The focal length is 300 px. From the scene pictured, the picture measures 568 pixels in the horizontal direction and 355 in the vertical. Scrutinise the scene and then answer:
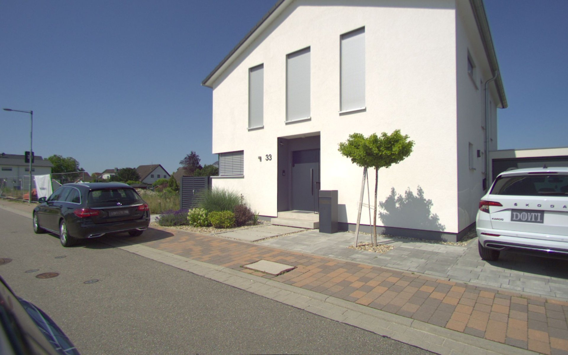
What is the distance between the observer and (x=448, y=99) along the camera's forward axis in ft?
22.3

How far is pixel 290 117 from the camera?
992 cm

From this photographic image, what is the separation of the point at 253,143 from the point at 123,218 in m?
5.22

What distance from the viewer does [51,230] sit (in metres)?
7.45

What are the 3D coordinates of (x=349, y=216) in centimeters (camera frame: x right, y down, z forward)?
(197, 111, 834)

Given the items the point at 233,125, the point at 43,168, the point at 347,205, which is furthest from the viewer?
the point at 43,168

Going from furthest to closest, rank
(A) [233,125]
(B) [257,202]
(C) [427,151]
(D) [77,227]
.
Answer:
(A) [233,125]
(B) [257,202]
(C) [427,151]
(D) [77,227]

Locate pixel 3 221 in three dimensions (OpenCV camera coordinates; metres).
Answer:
(-10.79, 1.73, 11.56)

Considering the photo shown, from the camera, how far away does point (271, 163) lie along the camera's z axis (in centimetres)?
1025

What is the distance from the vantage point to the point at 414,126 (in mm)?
7277

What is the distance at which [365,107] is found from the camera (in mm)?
8143

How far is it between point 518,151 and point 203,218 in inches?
442

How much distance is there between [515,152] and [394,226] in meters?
6.63

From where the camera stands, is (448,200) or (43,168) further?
(43,168)

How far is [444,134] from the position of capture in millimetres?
6853

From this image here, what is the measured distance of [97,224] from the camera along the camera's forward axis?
6.50 m

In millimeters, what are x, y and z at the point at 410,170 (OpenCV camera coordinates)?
(3254, -136, 7330)

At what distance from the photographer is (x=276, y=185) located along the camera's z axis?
33.1 ft

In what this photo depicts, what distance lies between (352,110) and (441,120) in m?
2.33

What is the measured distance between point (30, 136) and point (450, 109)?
26.0 metres

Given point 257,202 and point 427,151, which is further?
point 257,202

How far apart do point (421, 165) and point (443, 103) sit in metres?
1.47
